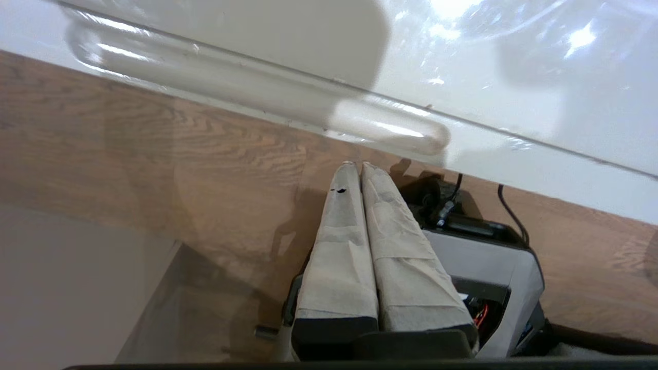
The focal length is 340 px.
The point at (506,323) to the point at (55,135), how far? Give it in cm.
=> 110.6 cm
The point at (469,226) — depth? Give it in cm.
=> 61.6 cm
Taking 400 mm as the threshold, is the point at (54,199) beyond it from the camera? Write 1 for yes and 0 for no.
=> 1
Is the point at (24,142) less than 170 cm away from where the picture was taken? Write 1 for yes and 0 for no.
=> 1
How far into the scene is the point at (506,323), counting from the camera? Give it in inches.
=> 28.2 in
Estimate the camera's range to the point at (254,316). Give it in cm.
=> 108.2 cm
